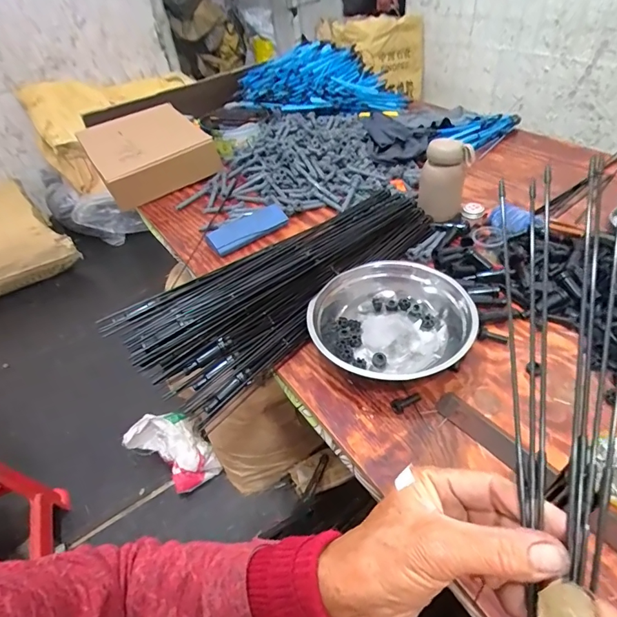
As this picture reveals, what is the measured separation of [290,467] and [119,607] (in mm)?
951

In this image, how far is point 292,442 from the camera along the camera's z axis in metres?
1.12

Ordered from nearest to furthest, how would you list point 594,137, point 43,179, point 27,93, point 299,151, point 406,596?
point 406,596 → point 299,151 → point 594,137 → point 27,93 → point 43,179

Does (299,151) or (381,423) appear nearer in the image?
(381,423)

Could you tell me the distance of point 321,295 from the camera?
63.0cm

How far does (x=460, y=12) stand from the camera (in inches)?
78.75

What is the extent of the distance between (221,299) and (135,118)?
77.7 centimetres

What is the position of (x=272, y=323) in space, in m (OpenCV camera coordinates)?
(-0.056, 0.023, 0.636)

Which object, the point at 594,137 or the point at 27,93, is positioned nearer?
the point at 594,137

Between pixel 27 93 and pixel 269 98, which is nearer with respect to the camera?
pixel 269 98

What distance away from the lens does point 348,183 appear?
35.53 inches

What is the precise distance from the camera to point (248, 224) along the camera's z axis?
845mm

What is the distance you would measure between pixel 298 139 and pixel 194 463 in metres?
0.95

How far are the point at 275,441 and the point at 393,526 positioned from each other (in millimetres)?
895

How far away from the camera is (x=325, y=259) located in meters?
0.69

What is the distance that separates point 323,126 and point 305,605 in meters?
1.04

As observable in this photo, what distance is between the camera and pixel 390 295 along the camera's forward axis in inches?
25.96

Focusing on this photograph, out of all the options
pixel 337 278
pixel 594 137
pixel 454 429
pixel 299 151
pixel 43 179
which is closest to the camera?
pixel 454 429

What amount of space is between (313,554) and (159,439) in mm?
1157

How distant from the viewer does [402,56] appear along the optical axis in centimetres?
217.9

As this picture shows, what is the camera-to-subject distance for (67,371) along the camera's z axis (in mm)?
1695

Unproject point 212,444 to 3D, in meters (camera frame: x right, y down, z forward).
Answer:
(-0.280, 0.396, 1.214)

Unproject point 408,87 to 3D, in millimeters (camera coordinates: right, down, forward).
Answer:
(544, -1205, 2270)
